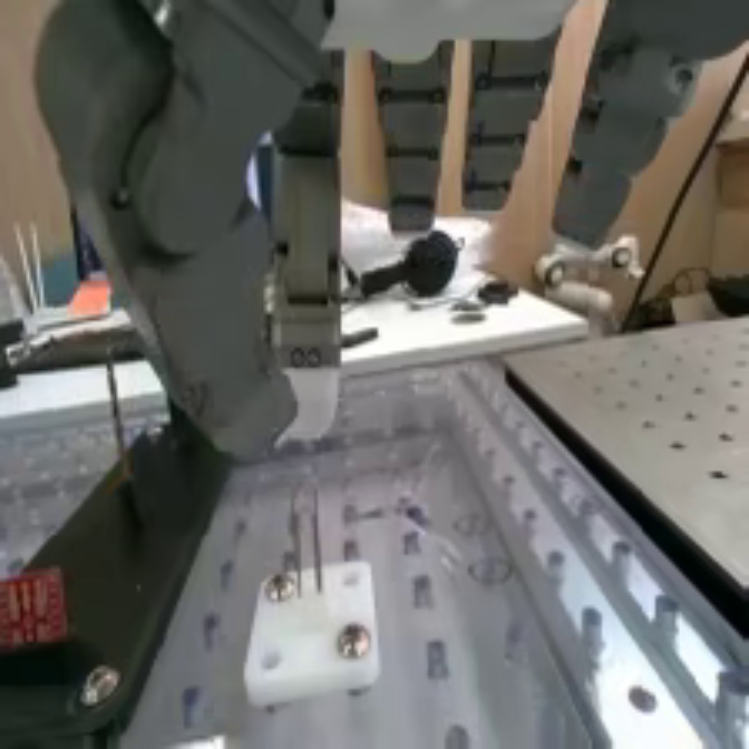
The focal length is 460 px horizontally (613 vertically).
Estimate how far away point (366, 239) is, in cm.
101.5
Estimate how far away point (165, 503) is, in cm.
22.0
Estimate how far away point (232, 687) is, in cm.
13.7
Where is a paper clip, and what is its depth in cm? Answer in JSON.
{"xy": [319, 543], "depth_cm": 18.1}
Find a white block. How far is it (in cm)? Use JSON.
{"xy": [289, 663], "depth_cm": 13.4}
